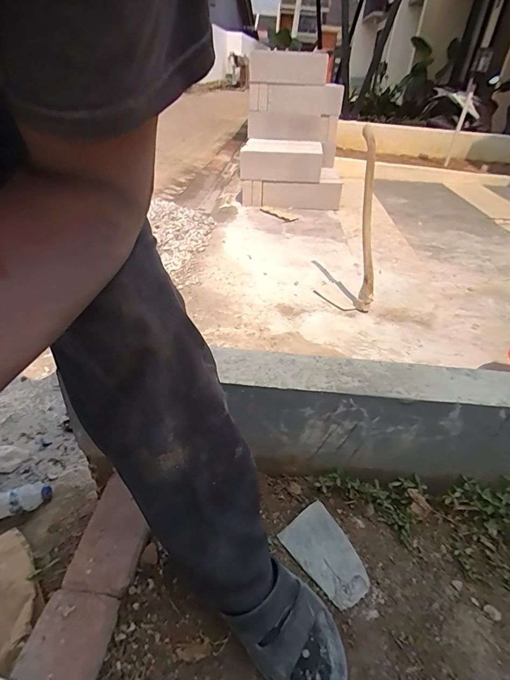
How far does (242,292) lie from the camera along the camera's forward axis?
5.897 feet

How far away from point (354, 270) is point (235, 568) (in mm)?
1756

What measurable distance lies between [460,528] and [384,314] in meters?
1.064

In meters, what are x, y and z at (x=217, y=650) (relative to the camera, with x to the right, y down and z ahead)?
(-0.052, 0.431, 0.520)

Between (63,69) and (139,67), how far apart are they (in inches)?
1.54

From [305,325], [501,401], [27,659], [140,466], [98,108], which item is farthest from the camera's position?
[305,325]

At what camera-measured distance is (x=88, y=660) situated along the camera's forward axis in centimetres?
50.6

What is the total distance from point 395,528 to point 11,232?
71.4cm

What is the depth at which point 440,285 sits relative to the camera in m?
1.828

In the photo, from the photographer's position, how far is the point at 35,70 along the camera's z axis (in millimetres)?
185

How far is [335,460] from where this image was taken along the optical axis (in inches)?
27.53

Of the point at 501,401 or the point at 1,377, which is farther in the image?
the point at 501,401

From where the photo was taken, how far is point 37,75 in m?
0.187

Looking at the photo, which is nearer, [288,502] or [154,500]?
[154,500]

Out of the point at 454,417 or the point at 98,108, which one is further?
the point at 454,417

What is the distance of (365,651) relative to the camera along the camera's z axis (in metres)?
0.526

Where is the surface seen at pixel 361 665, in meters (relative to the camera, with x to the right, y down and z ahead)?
(0.146, 0.447, 0.514)

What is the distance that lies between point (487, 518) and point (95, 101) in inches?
33.38

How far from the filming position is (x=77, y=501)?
33.85 inches

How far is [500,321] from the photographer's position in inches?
62.56

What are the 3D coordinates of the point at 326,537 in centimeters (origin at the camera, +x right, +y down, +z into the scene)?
(12.2, 33.5, 63.3)

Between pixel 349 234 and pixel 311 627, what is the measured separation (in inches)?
86.73

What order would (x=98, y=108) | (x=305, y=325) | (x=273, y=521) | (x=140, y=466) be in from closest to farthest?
(x=98, y=108) → (x=140, y=466) → (x=273, y=521) → (x=305, y=325)
